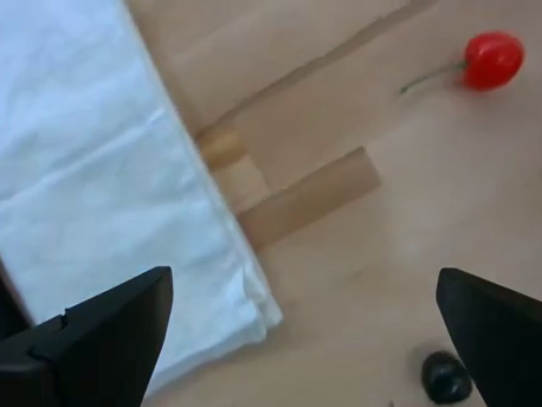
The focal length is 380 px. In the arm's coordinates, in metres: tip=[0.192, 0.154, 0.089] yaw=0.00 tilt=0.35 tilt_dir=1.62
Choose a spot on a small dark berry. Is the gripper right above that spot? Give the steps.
Small dark berry: pixel (444, 378)
Where the gripper would land: (295, 253)
Gap right in the picture ≈ 0.071 m
Gap up in the picture ≈ -0.060 m
Picture right, in the arm's axes = (cos(yaw), sin(yaw)) = (cos(0.00), sin(0.00)) = (1.000, 0.000)
Picture up, in the arm's axes = (-sin(yaw), cos(yaw)) = (0.000, 1.000)
Move = gap right × picture right + gap up × picture up = 0.071 × (1.000, 0.000) + (-0.060) × (0.000, 1.000) = (0.071, -0.060) m
Goal = tip + move = (0.192, 0.154) + (0.071, -0.060) = (0.263, 0.094) m
Length of the move = √(0.071² + (-0.060)²) = 0.093 m
Lined up (within 0.02 m)? 0.093 ≥ 0.02, so no
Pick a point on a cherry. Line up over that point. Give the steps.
Cherry: pixel (494, 59)
Where the gripper would land: (295, 253)
Gap right in the picture ≈ 0.089 m
Gap up in the picture ≈ 0.088 m
Picture right, in the arm's axes = (cos(yaw), sin(yaw)) = (cos(0.00), sin(0.00)) = (1.000, 0.000)
Picture up, in the arm's axes = (-sin(yaw), cos(yaw)) = (0.000, 1.000)
Move = gap right × picture right + gap up × picture up = 0.089 × (1.000, 0.000) + 0.088 × (0.000, 1.000) = (0.089, 0.088) m
Goal = tip + move = (0.192, 0.154) + (0.089, 0.088) = (0.281, 0.242) m
Length of the move = √(0.089² + 0.088²) = 0.125 m
Already lined up (within 0.02 m)? 0.125 ≥ 0.02, so no
